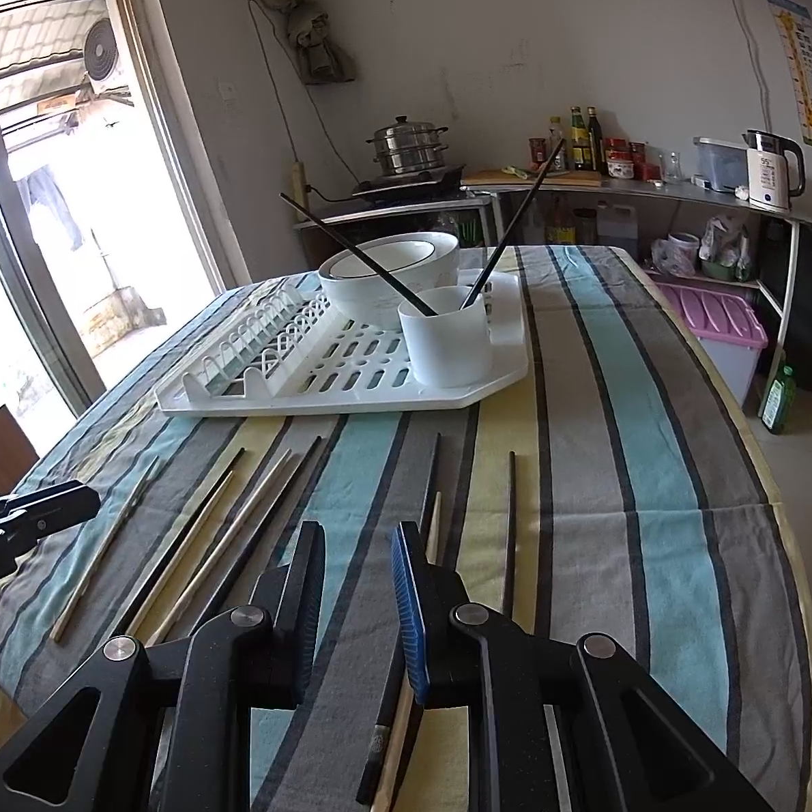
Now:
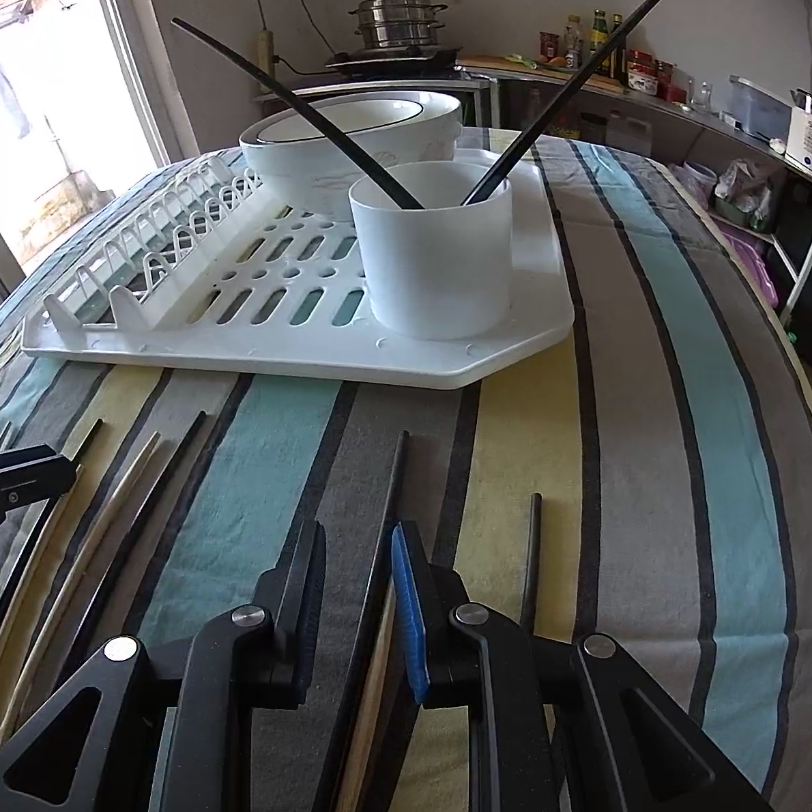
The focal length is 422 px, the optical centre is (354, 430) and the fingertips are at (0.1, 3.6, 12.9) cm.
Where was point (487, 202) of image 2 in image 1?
[471, 306]
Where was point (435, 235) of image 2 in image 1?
[445, 329]
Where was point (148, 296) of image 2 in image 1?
[267, 377]
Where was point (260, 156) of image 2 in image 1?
[333, 287]
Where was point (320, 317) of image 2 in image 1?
[384, 384]
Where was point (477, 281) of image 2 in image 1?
[471, 353]
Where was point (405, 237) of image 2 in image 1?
[429, 332]
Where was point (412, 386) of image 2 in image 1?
[439, 409]
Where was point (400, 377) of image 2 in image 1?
[432, 404]
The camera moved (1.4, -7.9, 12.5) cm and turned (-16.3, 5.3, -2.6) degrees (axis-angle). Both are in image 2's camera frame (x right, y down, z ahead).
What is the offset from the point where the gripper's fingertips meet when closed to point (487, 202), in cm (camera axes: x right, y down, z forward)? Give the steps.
Match in image 1: (471, 306)
Lens distortion: too large to triangulate
Depth ~ 12.8 cm
Right of the camera ~ 4.7 cm
Down from the camera ~ -8.1 cm
From the fingertips = (right, down, depth) - fingertips = (4.7, -8.1, 12.8) - (0.1, 3.6, 12.9) = (4.6, -11.7, -0.1) cm
Between the fingers? no
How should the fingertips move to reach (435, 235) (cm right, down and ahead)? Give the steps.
Match in image 1: (445, 329)
Lens distortion: too large to triangulate
Depth ~ 13.5 cm
Right of the camera ~ 2.9 cm
Down from the camera ~ -6.9 cm
From the fingertips = (right, down, depth) - fingertips = (2.9, -6.9, 13.5) - (0.1, 3.6, 12.9) = (2.8, -10.5, 0.6) cm
Between the fingers? no
